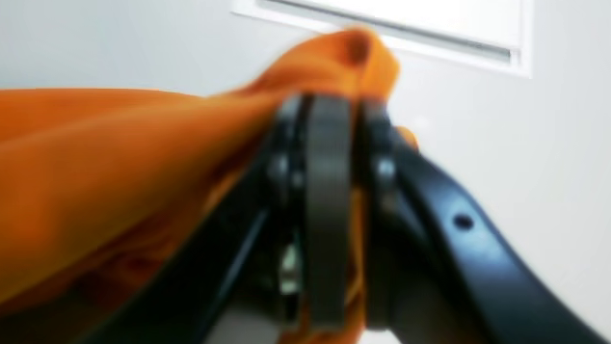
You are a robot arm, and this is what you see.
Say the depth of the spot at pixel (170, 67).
approx. 0.374 m

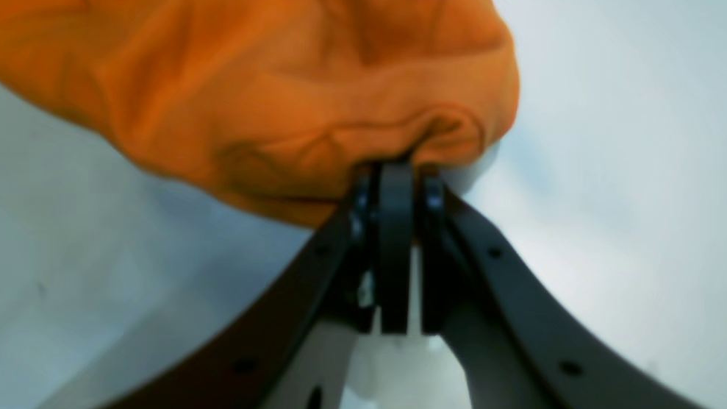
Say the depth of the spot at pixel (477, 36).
approx. 0.118 m

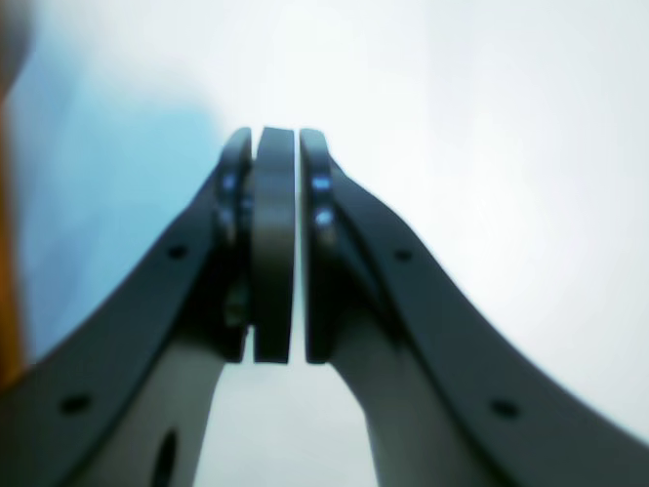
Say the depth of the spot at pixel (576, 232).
approx. 0.177 m

